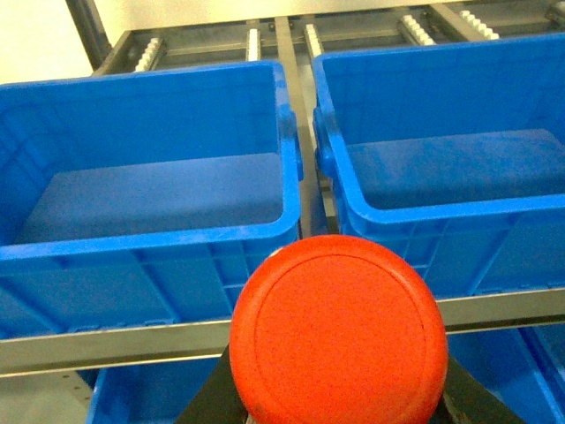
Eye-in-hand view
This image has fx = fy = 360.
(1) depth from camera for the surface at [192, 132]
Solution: approximately 55.7 cm
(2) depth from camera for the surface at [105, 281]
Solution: approximately 32.2 cm
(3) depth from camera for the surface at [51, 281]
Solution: approximately 31.7 cm
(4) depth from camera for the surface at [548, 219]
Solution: approximately 30.1 cm
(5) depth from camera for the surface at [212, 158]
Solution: approximately 59.5 cm
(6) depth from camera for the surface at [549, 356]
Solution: approximately 70.9 cm
